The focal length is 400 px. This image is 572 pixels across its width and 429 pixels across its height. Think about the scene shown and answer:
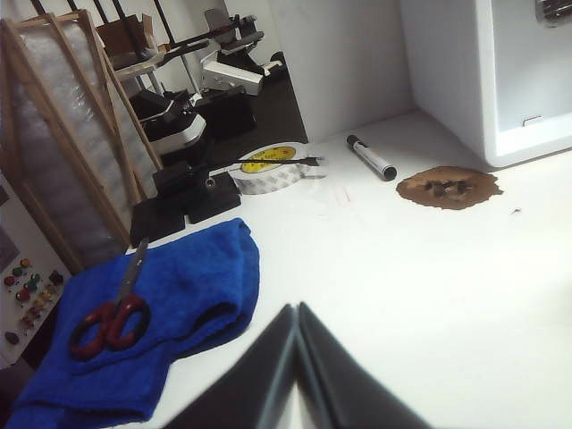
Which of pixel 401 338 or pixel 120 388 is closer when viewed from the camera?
pixel 401 338

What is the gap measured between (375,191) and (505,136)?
6.00 inches

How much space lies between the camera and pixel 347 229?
43.6cm

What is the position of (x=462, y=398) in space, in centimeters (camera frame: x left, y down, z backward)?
(-10.3, 11.1, -24.9)

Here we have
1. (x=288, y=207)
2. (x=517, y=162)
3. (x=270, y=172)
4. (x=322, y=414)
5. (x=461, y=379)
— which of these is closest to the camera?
(x=322, y=414)

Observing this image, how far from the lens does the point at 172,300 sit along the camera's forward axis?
0.388m

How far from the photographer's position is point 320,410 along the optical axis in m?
0.070

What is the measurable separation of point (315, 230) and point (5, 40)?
62.87 inches

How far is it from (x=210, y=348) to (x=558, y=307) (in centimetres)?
26.7

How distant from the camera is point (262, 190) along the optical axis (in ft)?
1.902

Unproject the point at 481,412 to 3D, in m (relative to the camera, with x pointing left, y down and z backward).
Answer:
(-0.110, 0.115, -0.238)

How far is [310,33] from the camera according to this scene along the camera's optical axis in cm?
62.1

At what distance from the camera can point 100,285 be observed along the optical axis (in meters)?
0.462

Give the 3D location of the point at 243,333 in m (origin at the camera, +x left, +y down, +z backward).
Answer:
(0.044, 0.103, -0.353)

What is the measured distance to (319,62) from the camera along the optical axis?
0.642 metres

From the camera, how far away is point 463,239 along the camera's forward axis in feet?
1.193

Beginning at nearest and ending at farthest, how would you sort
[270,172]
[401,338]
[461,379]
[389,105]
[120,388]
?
1. [461,379]
2. [401,338]
3. [120,388]
4. [270,172]
5. [389,105]

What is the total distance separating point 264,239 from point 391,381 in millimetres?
237

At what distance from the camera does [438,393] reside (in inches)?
10.06

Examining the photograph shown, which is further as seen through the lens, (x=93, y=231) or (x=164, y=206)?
(x=93, y=231)

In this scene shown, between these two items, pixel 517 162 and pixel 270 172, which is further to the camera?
pixel 270 172

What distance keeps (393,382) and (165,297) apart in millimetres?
234

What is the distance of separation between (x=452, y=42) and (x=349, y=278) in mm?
284
